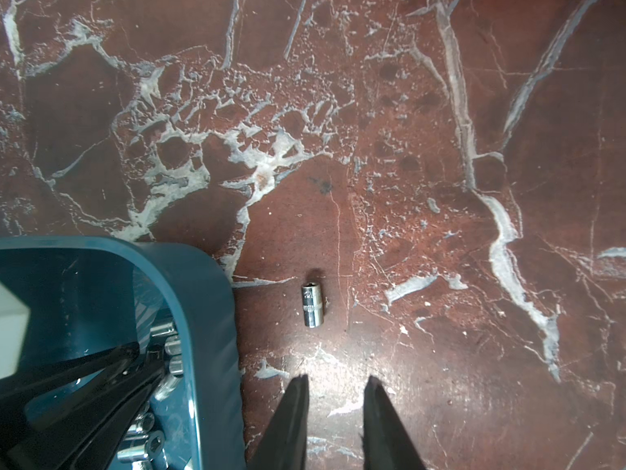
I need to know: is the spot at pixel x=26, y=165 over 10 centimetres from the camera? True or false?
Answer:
True.
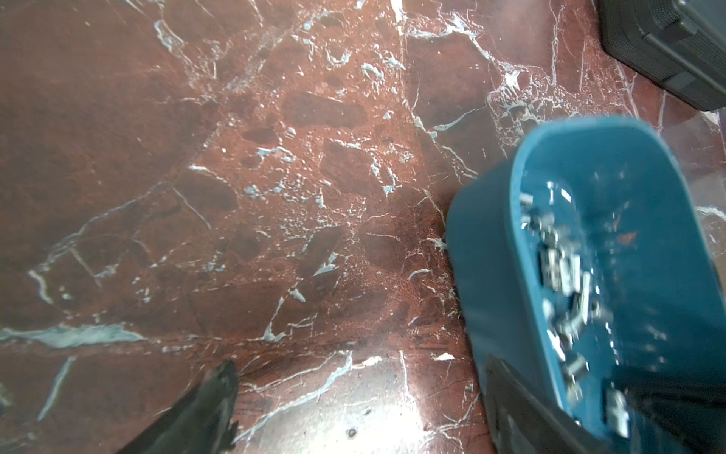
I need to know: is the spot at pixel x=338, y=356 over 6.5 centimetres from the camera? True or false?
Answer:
True.
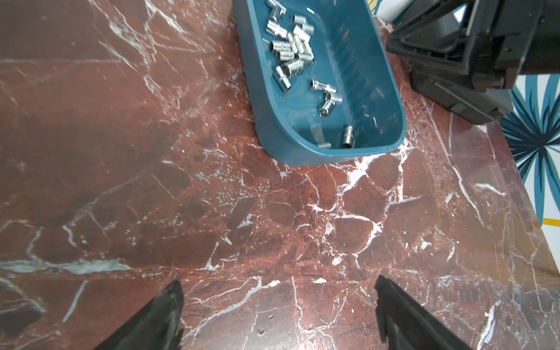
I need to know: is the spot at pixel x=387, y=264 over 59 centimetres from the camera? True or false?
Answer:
False.
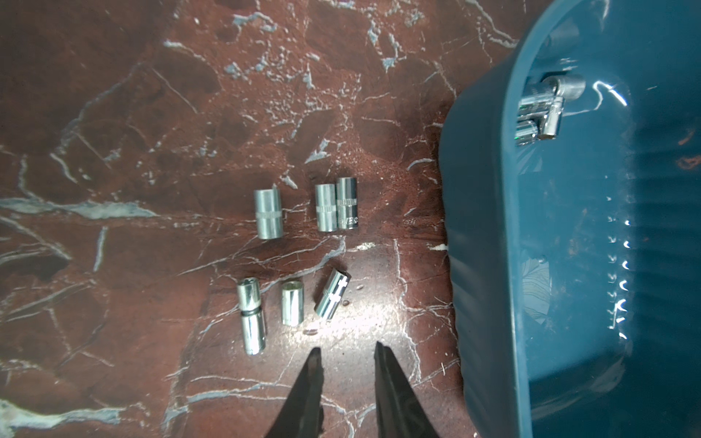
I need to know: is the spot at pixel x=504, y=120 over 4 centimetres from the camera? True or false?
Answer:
True.
